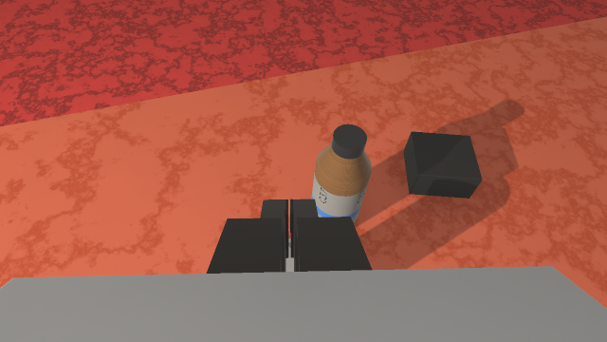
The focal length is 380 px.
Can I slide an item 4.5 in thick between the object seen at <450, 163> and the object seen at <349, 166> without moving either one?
Nope.
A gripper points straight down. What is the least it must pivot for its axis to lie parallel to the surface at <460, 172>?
Around 89°.
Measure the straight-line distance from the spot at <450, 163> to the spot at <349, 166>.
Around 6.5 in.
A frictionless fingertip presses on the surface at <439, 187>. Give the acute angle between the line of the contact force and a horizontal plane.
Around 0°.
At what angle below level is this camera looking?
Around 53°.
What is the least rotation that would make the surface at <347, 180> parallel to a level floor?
Around 62°.
